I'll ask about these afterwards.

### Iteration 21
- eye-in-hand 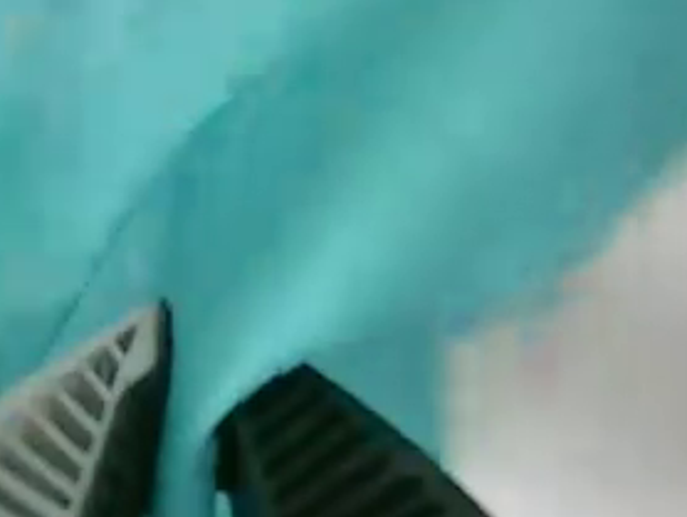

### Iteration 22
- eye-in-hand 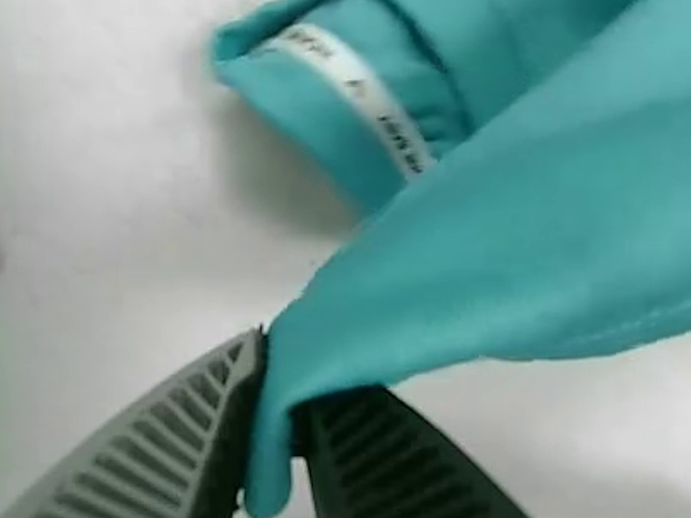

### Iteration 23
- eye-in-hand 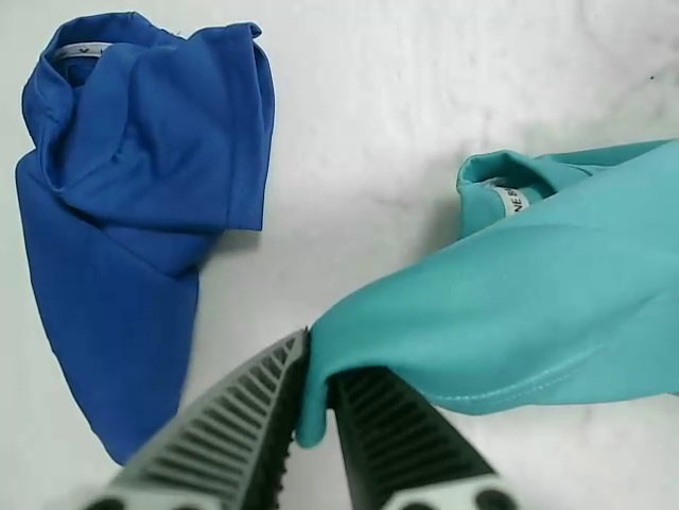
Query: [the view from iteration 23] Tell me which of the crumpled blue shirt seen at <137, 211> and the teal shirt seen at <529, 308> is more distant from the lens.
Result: The crumpled blue shirt.
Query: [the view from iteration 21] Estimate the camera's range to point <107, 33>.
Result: Approximately 22.3 centimeters.
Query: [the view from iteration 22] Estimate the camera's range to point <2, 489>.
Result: Approximately 29.4 centimeters.
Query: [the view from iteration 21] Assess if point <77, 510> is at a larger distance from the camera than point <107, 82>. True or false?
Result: False.
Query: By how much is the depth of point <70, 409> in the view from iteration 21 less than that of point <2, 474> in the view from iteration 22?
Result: 18.4 centimeters.
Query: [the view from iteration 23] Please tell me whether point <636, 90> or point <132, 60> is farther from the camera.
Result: Point <132, 60>.
